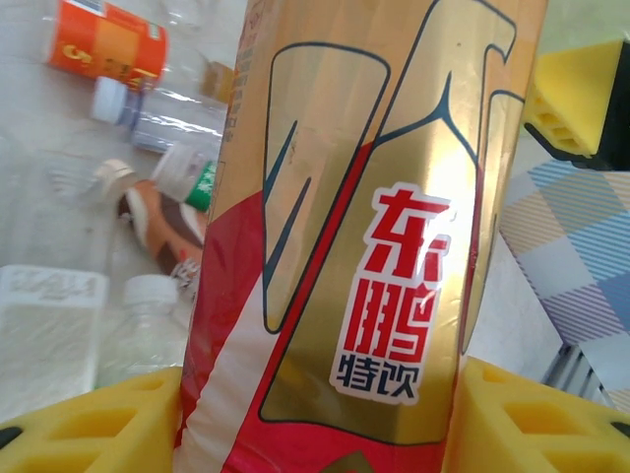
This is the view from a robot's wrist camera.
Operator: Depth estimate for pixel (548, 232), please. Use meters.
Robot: 0.651 m
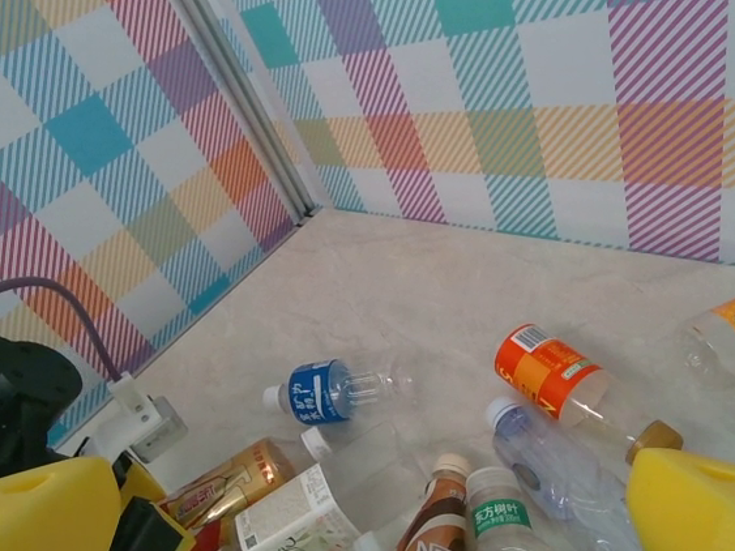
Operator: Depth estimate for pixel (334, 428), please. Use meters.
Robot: 0.534 m
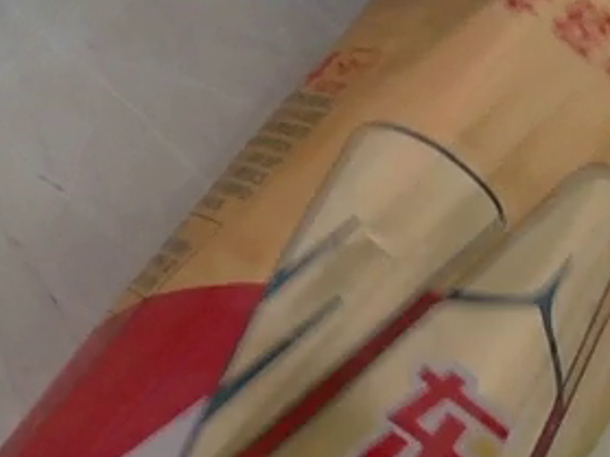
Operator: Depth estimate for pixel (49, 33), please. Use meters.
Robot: 0.153 m
